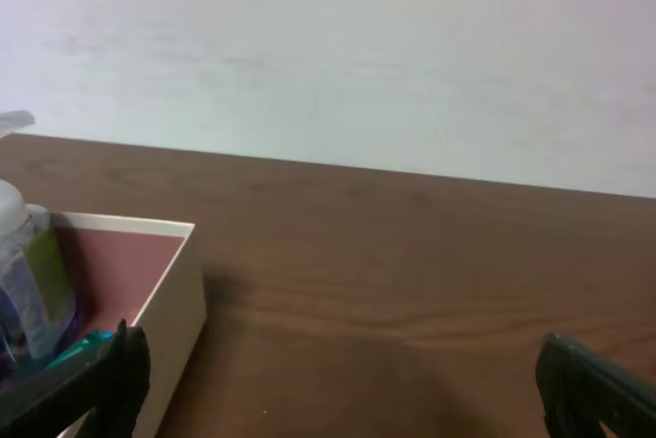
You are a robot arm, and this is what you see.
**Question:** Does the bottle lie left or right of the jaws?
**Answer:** Left.

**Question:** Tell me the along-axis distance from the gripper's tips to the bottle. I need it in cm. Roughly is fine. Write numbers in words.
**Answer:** Twelve centimetres.

